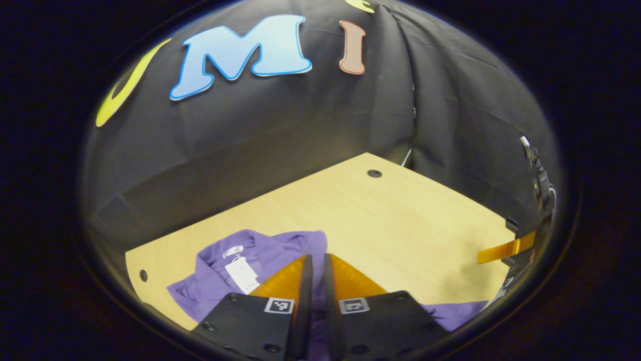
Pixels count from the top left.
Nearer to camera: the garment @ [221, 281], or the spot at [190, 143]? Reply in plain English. the garment @ [221, 281]
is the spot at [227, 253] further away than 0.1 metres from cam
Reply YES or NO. YES
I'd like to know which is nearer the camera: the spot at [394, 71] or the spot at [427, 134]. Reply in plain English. the spot at [394, 71]
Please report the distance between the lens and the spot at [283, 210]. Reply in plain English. It's roughly 0.437 metres from the lens.
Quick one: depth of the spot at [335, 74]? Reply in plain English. Close to 0.433 metres.
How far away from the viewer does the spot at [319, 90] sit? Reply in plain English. Estimated at 0.440 metres.
